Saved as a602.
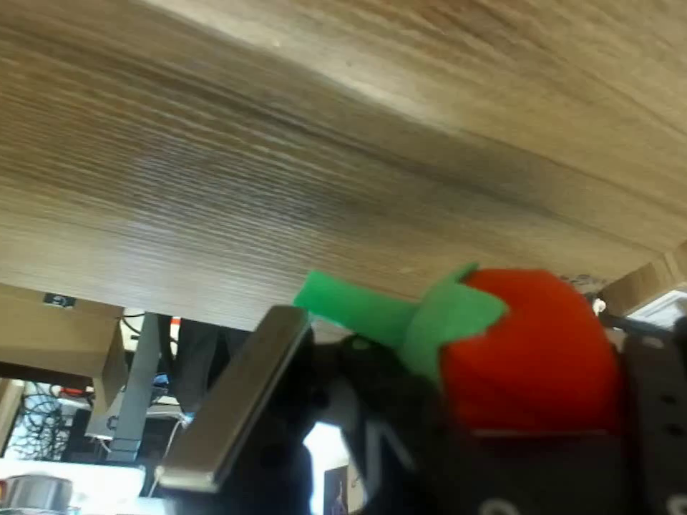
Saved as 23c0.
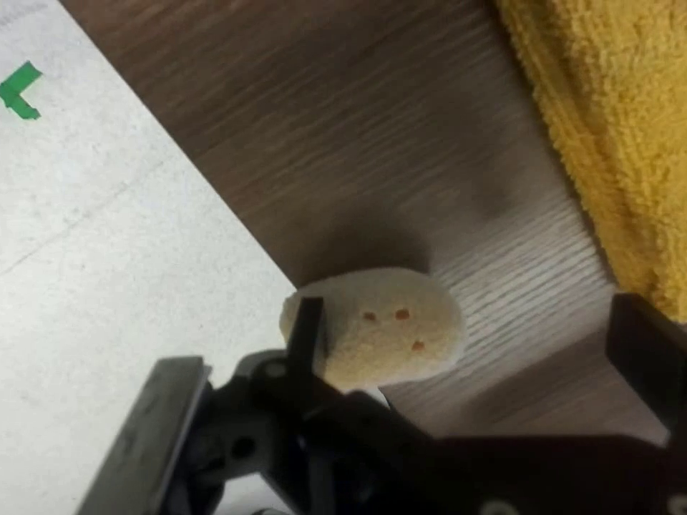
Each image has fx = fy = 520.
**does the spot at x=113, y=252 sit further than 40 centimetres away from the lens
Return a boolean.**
True

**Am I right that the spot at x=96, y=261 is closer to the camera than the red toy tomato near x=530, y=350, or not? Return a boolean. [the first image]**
False

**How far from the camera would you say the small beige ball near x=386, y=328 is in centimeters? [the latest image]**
Close to 16.0 centimetres.

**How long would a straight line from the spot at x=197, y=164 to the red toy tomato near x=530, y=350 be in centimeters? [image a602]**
They're about 12.0 centimetres apart.

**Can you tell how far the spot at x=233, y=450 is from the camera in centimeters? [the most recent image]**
10.5 centimetres or so.

